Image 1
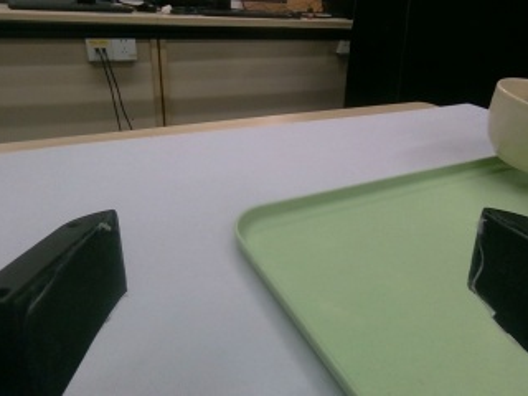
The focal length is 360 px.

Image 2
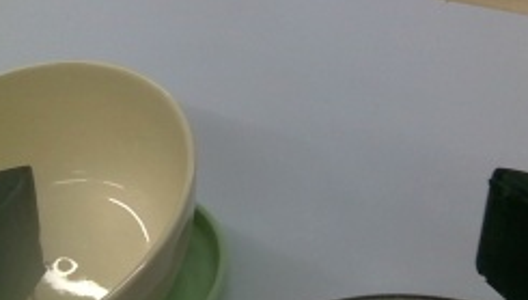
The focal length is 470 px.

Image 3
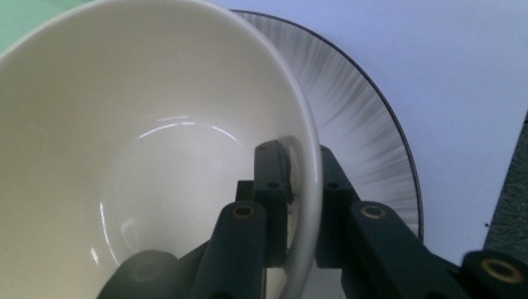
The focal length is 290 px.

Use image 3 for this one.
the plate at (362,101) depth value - 13.4cm.
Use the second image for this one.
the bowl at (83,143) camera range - 19.7cm.
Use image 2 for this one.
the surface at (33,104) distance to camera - 18.5cm.
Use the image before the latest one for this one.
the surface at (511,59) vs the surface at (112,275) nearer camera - The surface at (112,275).
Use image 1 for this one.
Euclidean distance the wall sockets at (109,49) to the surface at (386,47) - 98.9cm.
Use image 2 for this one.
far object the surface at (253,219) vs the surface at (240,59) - The surface at (240,59).
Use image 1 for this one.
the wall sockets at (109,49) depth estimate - 131.6cm.
